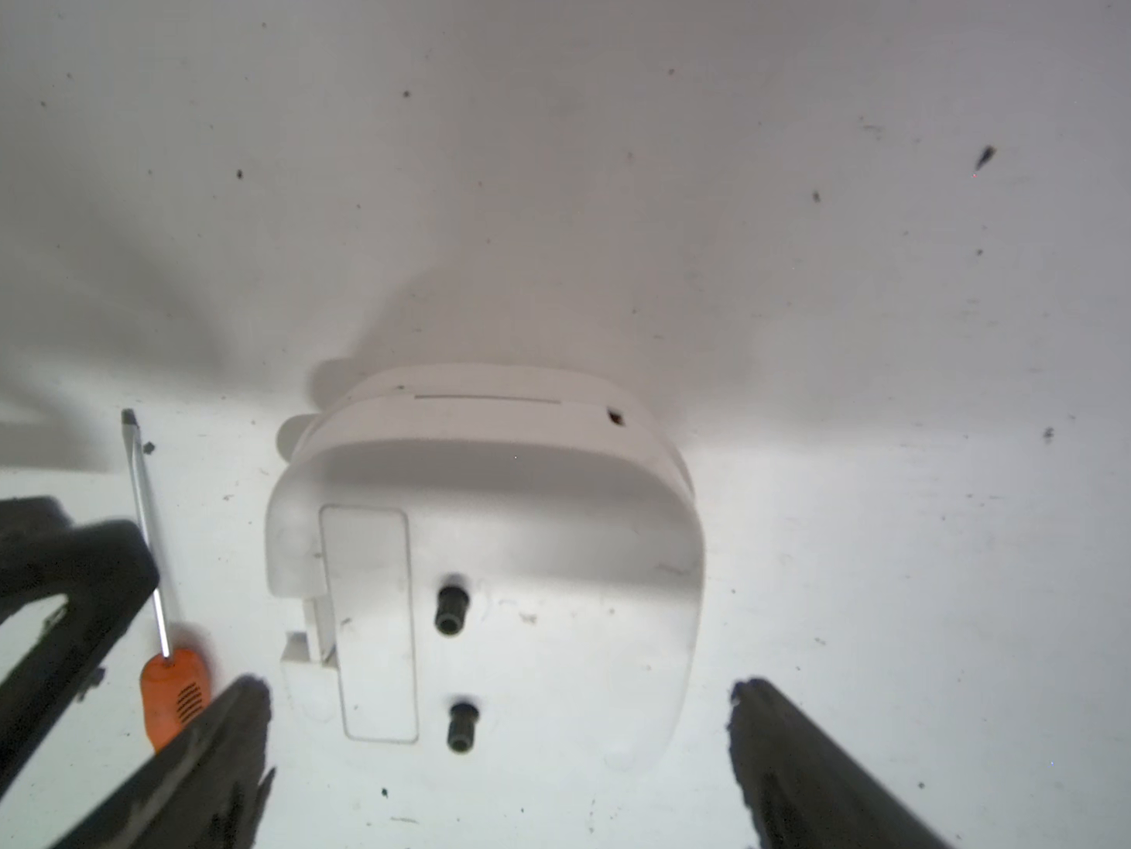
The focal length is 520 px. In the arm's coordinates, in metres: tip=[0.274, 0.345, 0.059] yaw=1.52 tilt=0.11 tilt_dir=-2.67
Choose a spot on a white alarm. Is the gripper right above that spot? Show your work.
White alarm: at (484, 528)
Going straight down, the gripper lands at: (497, 641)
Gap right in the picture ≈ -0.002 m
Gap up in the picture ≈ 0.026 m
Picture right, in the arm's axes = (cos(yaw), sin(yaw)) = (cos(1.52), sin(1.52)) = (0.051, 0.999)
Picture up, in the arm's axes = (-sin(yaw), cos(yaw)) = (-0.999, 0.051)
Move = gap right · picture right + gap up · picture up = -0.002 · (0.051, 0.999) + 0.026 · (-0.999, 0.051) = (-0.026, -0.001) m
Goal = tip + move = (0.274, 0.345) + (-0.026, -0.001) = (0.248, 0.344) m
Distance to move = √((-0.026)² + (-0.001)²) = 0.026 m
Lined up (within 0.02 m)? 0.026 ≥ 0.02, so no
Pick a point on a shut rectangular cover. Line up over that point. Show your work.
Shut rectangular cover: at (370, 623)
Going straight down, the gripper lands at: (497, 641)
Gap right in the picture ≈ -0.027 m
Gap up in the picture ≈ 0.003 m
Picture right, in the arm's axes = (cos(yaw), sin(yaw)) = (cos(1.52), sin(1.52)) = (0.051, 0.999)
Picture up, in the arm's axes = (-sin(yaw), cos(yaw)) = (-0.999, 0.051)
Move = gap right · picture right + gap up · picture up = -0.027 · (0.051, 0.999) + 0.003 · (-0.999, 0.051) = (-0.004, -0.027) m
Goal = tip + move = (0.274, 0.345) + (-0.004, -0.027) = (0.270, 0.318) m
Distance to move = √((-0.004)² + (-0.027)²) = 0.027 m
Lined up before the move (within 0.02 m)? 0.027 ≥ 0.02, so no
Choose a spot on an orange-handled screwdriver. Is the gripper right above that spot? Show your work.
Orange-handled screwdriver: at (173, 697)
Going straight down, the gripper lands at: (497, 641)
Gap right in the picture ≈ -0.099 m
Gap up in the picture ≈ -0.051 m
Picture right, in the arm's axes = (cos(yaw), sin(yaw)) = (cos(1.52), sin(1.52)) = (0.051, 0.999)
Picture up, in the arm's axes = (-sin(yaw), cos(yaw)) = (-0.999, 0.051)
Move = gap right · picture right + gap up · picture up = -0.099 · (0.051, 0.999) + (-0.051) · (-0.999, 0.051) = (0.046, -0.102) m
Goal = tip + move = (0.274, 0.345) + (0.046, -0.102) = (0.320, 0.243) m
Distance to move = √(0.046² + (-0.102)²) = 0.112 m
Lined up (within 0.02 m)? 0.112 ≥ 0.02, so no
